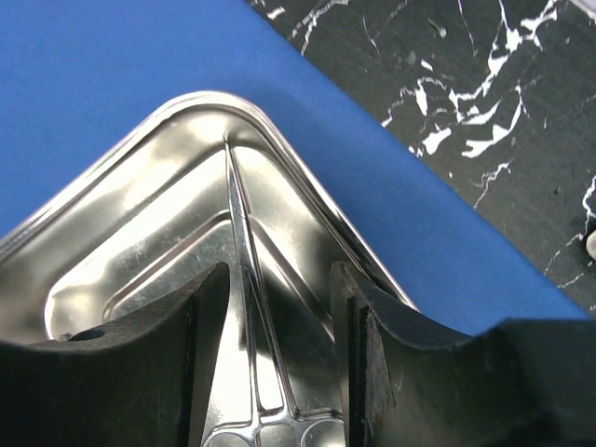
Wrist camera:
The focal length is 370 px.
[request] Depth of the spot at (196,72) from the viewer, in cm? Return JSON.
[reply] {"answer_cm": 17.5}
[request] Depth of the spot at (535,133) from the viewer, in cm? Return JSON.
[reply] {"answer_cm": 16.4}
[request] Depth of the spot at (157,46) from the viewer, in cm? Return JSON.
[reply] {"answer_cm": 17.8}
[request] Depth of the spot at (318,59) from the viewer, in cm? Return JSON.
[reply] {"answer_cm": 17.6}
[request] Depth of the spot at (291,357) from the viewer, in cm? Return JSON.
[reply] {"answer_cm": 16.8}
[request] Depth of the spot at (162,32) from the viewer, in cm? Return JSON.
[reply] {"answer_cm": 17.8}
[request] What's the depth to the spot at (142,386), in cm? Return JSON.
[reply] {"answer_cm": 6.5}
